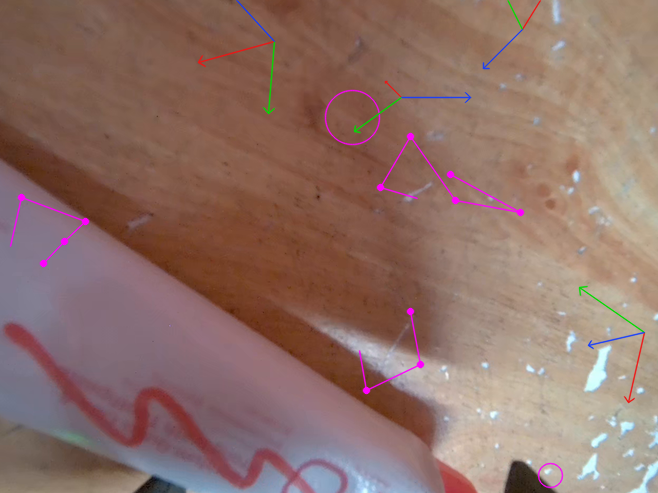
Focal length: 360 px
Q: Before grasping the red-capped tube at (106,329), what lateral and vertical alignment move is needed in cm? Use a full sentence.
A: For a straight-on approach to the red-capped tube at (106,329), shift the end effector 4.0 cm left and 5.4 cm up.
